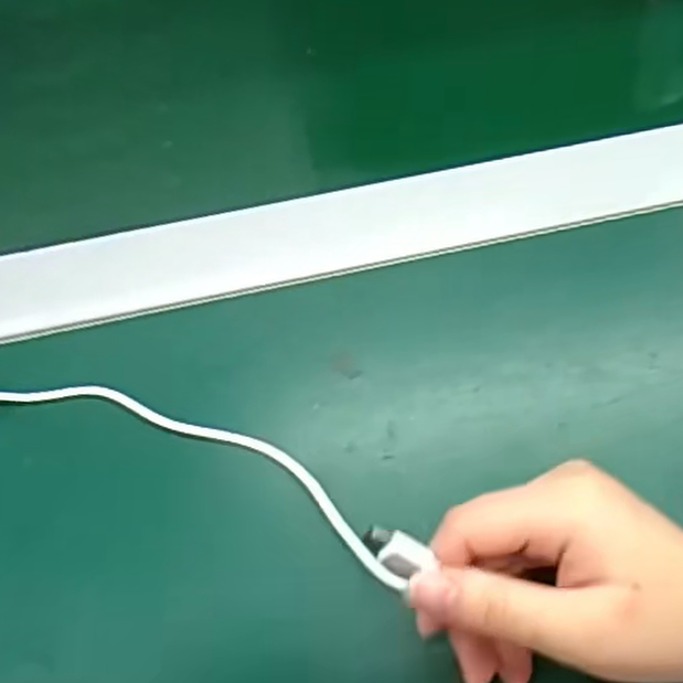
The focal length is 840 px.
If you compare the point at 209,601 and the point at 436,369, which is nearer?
the point at 436,369

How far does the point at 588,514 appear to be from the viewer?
246 millimetres

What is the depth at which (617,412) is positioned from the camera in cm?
32.6

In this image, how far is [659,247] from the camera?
349 millimetres

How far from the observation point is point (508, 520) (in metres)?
0.252

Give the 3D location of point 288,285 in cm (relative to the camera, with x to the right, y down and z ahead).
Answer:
(-2.1, -2.3, 37.4)

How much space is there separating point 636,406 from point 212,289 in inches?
7.28

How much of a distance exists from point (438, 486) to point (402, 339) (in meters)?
0.069

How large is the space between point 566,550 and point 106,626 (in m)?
0.306

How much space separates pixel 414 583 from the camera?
9.76 inches

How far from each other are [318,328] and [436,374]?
0.054 m

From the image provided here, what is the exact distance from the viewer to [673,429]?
320 millimetres

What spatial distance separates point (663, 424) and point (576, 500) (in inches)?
3.60

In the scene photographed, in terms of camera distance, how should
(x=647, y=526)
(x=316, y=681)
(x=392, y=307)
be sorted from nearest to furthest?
1. (x=647, y=526)
2. (x=392, y=307)
3. (x=316, y=681)

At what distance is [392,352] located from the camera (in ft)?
1.176

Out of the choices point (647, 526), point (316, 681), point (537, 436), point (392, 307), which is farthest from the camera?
point (316, 681)

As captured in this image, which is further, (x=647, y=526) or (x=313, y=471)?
(x=313, y=471)

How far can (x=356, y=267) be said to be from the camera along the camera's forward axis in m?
0.373

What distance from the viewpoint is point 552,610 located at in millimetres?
238

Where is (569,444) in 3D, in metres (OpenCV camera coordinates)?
(0.092, 0.041, 0.327)

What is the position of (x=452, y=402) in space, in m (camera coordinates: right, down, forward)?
(0.047, 0.025, 0.343)

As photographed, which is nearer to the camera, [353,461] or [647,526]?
[647,526]

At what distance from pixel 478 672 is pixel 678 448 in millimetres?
121
